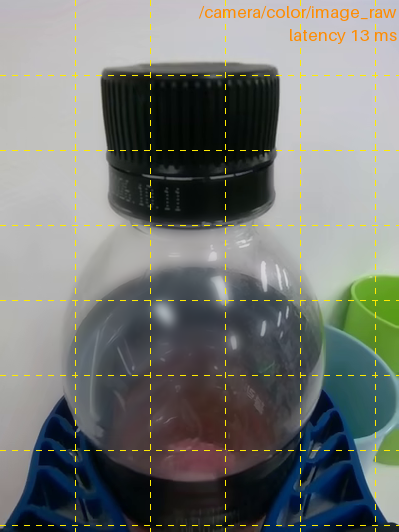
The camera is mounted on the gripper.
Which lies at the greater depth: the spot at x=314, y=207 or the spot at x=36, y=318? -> The spot at x=314, y=207.
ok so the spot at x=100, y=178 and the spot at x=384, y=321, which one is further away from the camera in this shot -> The spot at x=384, y=321.
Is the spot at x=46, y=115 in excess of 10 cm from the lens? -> Yes.
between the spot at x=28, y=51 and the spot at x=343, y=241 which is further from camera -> The spot at x=343, y=241.
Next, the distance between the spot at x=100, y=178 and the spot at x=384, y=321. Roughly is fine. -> 36 cm.
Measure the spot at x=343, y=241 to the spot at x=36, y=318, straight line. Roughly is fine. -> 36 cm.
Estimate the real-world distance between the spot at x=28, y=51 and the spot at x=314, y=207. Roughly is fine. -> 29 cm.
